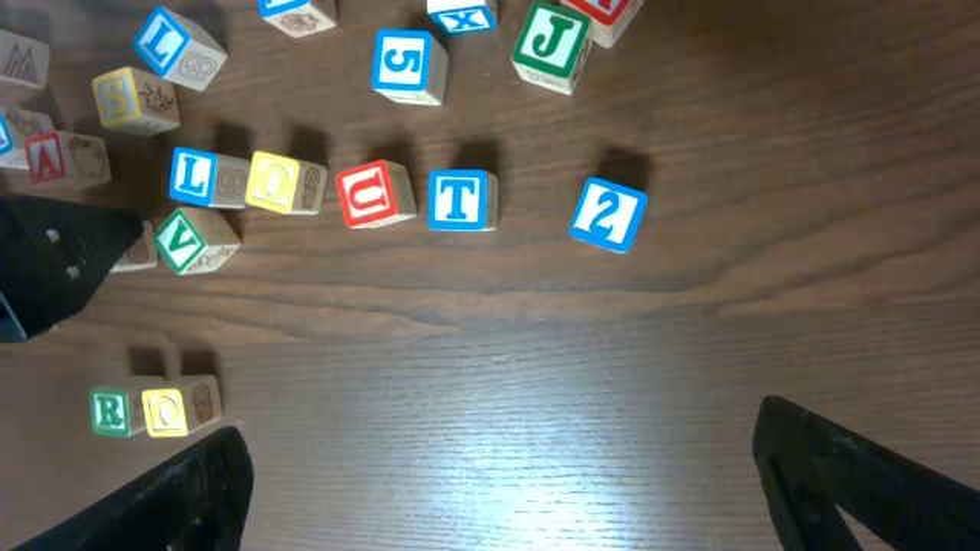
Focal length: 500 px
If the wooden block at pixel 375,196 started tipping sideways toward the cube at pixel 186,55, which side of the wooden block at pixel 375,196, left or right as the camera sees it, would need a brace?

left

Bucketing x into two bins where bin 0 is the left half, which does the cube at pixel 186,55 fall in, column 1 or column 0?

column 0

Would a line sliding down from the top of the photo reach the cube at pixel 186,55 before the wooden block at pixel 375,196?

yes

